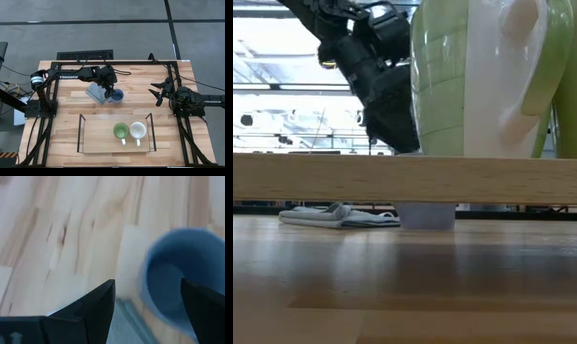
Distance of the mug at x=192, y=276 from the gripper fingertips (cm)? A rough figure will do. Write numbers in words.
eleven centimetres

